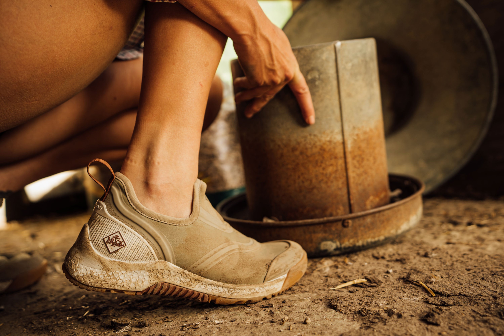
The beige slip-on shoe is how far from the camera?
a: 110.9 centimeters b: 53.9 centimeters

b

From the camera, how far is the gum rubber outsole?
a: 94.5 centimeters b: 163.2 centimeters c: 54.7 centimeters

c

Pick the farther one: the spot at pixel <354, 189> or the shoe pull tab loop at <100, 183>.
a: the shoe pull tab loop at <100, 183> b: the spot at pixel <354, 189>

b

